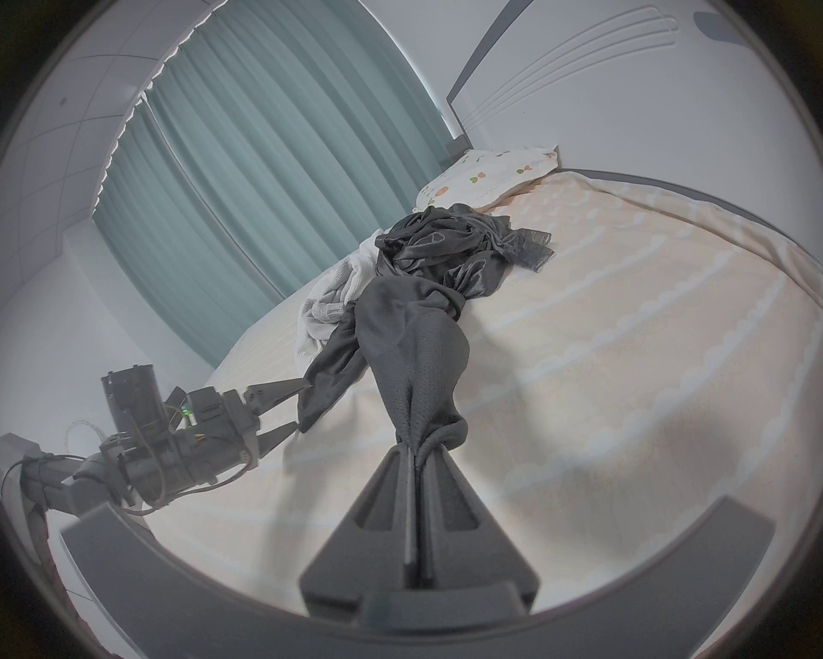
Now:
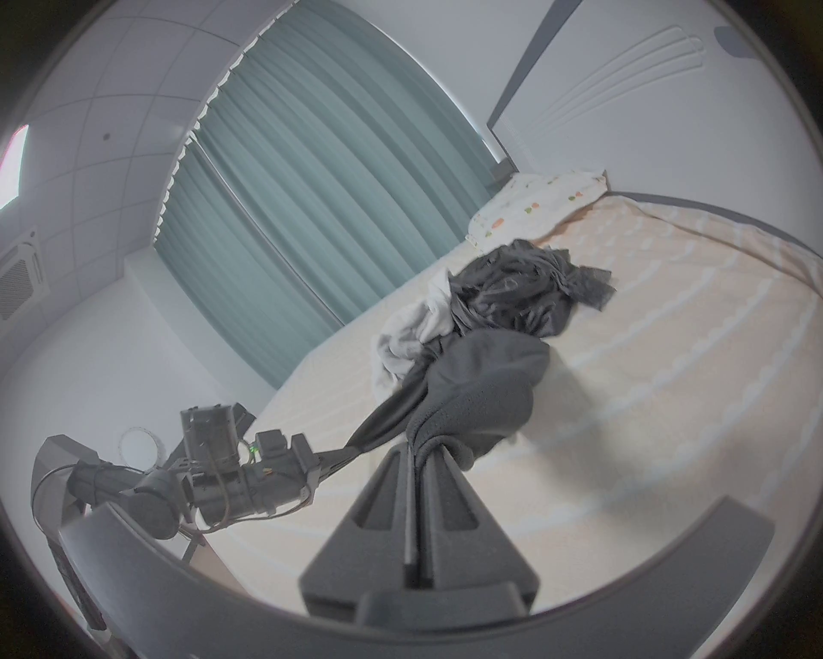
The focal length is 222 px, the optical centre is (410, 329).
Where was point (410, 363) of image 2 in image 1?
[333, 327]
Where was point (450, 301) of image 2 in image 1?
[377, 260]
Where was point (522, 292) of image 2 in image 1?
[450, 247]
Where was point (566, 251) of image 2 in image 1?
[507, 217]
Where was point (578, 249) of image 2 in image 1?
[520, 218]
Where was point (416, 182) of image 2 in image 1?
[367, 151]
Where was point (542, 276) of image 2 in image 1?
[474, 233]
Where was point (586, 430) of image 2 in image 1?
[513, 394]
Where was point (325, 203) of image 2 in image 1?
[270, 167]
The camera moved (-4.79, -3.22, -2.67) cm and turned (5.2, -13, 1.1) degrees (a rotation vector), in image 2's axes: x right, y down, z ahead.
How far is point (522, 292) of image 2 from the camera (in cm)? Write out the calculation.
Match in image 1: (450, 247)
Lens distortion: small
Corrected for the turn = (450, 247) rotated by (-5.2, 13, -1.1) degrees = (502, 263)
Shift in y = 263 - 292 = -29 px
Pixels from centre = 263 - 329 = -66 px
Depth = (focal length * move down - pixels from centre * move ahead) / shift = (222 * (-3.22) - (-66) * (-2.67)) / (-29) = (-714.84 - 176.22) / (-29) = -891.06 / (-29) = 30.7 cm
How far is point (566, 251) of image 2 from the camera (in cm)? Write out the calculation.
Match in image 1: (507, 217)
Lens distortion: too large to triangulate
Depth by eye: about 39.4 cm
